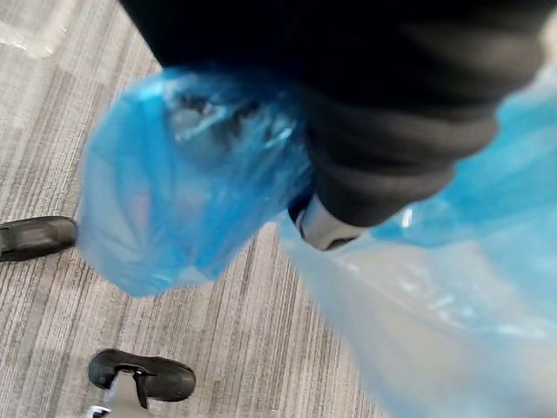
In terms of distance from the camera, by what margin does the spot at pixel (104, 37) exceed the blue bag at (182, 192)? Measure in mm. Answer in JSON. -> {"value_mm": 471}
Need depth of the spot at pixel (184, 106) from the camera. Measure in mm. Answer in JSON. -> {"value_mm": 74}
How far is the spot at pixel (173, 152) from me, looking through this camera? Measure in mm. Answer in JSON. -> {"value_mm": 87}
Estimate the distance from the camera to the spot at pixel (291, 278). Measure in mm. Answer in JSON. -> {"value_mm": 644}
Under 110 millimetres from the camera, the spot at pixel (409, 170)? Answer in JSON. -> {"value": true}
